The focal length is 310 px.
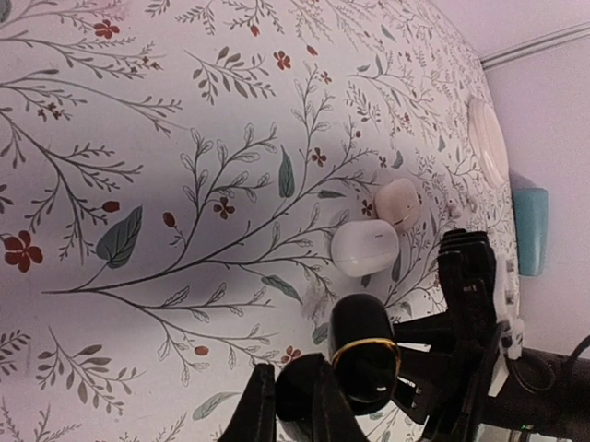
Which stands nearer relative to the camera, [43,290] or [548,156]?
[43,290]

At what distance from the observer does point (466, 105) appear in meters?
0.49

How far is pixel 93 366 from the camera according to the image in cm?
11.7

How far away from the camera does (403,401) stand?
0.19 m

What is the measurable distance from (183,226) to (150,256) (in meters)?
0.02

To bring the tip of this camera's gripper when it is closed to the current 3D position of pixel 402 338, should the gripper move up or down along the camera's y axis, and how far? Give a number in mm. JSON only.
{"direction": "down", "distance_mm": 31}

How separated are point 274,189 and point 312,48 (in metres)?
0.14

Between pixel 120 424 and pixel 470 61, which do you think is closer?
pixel 120 424

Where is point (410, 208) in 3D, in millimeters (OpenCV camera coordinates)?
(100, -7, 255)

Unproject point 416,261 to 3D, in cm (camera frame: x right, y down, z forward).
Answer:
(12.5, 4.4, 29.8)

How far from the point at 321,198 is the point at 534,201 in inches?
25.93

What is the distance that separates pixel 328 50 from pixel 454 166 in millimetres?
255

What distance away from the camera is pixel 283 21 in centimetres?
22.3

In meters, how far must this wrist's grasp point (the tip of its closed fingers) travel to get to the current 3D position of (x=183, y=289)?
0.08

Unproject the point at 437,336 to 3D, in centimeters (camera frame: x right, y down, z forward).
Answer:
(9.3, 7.7, 17.8)

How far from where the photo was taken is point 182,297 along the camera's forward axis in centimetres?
15.2

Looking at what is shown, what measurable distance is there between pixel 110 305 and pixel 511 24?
0.90m

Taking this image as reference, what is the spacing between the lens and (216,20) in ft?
0.60

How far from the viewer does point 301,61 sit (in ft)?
0.75

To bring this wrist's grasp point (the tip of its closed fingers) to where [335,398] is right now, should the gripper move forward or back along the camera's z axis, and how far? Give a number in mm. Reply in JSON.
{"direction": "back", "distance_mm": 25}

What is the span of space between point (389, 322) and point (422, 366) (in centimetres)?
9.9

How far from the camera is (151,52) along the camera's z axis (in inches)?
6.01

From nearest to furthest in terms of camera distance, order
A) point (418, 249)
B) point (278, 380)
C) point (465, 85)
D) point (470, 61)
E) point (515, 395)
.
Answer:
point (278, 380) < point (515, 395) < point (418, 249) < point (465, 85) < point (470, 61)

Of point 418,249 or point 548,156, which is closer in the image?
point 418,249

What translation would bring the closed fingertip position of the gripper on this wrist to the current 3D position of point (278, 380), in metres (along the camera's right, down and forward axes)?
(-0.004, -0.005, -0.013)

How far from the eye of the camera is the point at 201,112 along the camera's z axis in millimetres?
171

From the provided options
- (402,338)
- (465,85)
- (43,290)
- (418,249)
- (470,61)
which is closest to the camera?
(43,290)
